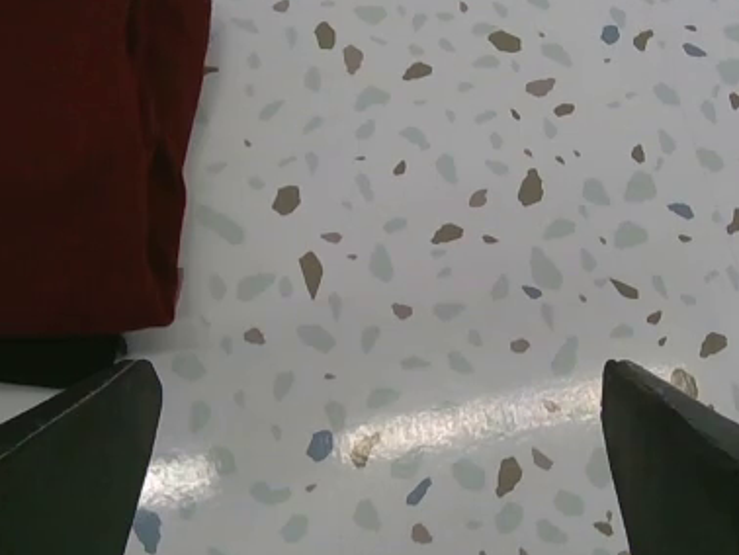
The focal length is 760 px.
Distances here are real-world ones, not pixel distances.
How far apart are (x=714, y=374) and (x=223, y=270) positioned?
0.896ft

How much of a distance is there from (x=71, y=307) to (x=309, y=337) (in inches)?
4.58

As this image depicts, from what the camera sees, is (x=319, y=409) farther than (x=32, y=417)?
Yes

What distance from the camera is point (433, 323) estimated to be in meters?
0.409

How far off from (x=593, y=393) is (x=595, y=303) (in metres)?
0.050

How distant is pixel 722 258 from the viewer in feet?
1.416

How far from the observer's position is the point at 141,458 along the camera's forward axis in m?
0.145

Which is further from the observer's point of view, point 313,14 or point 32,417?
point 313,14

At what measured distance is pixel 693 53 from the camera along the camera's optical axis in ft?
1.569

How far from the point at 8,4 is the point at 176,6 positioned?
8.3cm

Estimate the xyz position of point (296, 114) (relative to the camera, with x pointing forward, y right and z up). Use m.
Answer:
(0.446, -0.042, 0.095)

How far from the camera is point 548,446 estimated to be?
15.39 inches

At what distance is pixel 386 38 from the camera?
0.467 metres

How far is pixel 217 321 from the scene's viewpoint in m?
0.403

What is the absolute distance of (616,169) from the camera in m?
0.447

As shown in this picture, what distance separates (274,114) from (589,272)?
0.202 metres

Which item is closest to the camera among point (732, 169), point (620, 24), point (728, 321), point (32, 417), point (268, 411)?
point (32, 417)

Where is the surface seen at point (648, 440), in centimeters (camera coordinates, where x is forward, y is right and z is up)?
(11.9, 4.4, -2.6)

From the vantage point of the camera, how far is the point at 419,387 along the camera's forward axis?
0.397m

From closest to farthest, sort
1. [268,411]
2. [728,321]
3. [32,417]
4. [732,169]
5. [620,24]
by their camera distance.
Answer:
1. [32,417]
2. [268,411]
3. [728,321]
4. [732,169]
5. [620,24]

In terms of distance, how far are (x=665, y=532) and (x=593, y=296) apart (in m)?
0.320

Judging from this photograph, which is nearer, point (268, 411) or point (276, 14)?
point (268, 411)

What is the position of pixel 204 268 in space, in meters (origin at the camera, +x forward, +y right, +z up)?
(0.412, -0.087, 0.005)
